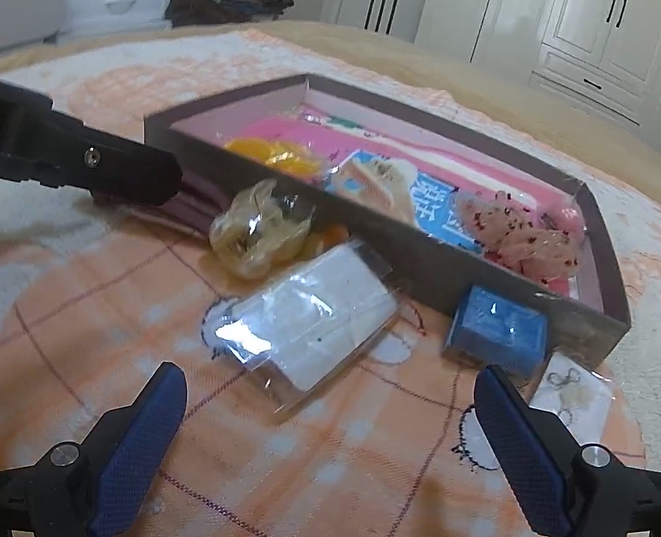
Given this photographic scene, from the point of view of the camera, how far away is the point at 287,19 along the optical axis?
8.835ft

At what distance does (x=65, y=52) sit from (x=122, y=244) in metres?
0.498

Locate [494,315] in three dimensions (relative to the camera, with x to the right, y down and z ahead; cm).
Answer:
(7.2, 2.1, 17.1)

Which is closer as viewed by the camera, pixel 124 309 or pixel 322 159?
pixel 124 309

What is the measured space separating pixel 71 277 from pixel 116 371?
5.8 centimetres

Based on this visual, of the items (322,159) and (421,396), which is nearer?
(421,396)

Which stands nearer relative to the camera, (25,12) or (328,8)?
(25,12)

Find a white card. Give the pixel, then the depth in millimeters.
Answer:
(309, 324), 155 millimeters

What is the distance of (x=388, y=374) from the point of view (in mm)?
163

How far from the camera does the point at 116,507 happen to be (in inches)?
2.51

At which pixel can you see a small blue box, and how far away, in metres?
(497, 328), 0.166 metres

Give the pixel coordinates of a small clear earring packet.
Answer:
(571,391)

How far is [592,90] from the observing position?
203.7 centimetres

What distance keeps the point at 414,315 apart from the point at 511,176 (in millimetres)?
233

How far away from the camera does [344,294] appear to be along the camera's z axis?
0.171 m

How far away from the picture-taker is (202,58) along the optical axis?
514 millimetres

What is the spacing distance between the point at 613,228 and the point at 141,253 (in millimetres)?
414

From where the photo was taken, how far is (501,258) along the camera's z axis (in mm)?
222

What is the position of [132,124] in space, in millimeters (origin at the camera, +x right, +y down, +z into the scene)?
(-165, -120, 302)

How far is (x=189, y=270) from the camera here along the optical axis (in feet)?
0.600
